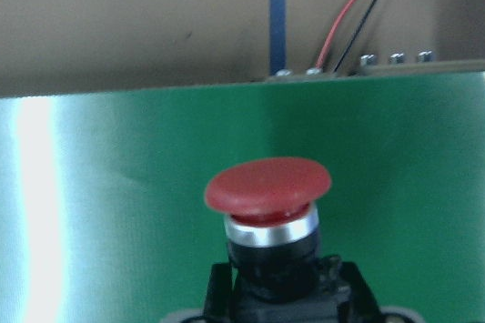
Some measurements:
how long is the red button at (263,193) actually, not in the image
No need to be exact. 0.04 m
Tell me the distance between the camera and the red button at (263,193). No need to be exact. 0.14 m
